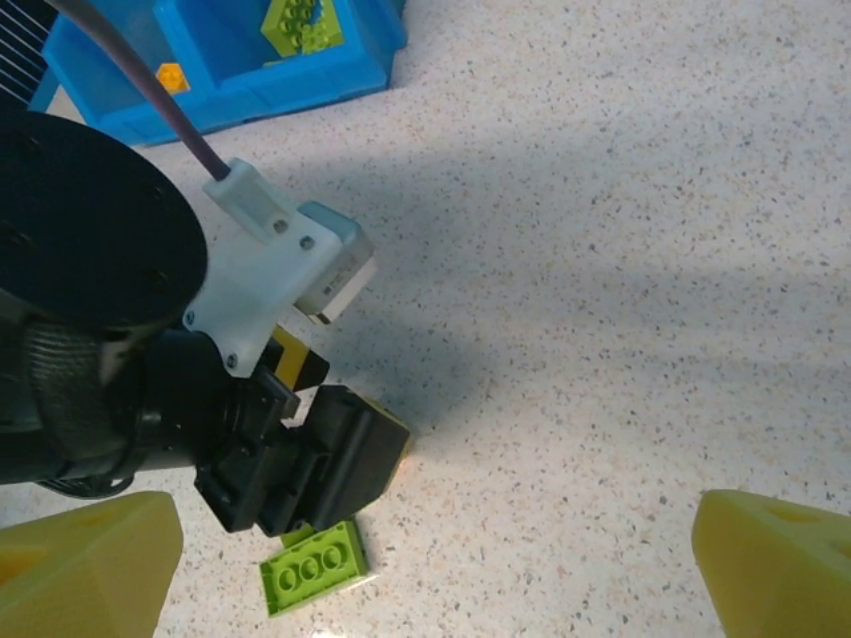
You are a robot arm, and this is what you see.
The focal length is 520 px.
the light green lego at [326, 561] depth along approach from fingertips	0.14 metres
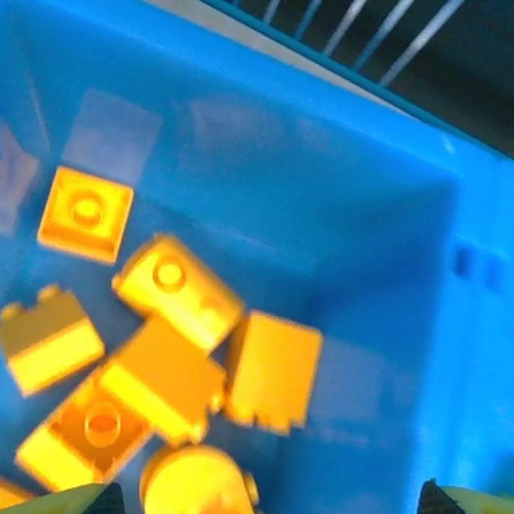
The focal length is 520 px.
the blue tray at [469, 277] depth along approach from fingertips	0.07 metres
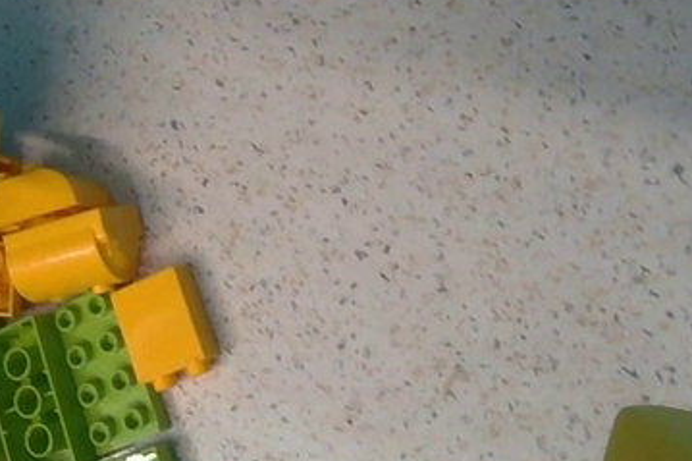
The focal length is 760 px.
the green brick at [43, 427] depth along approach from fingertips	0.16 metres
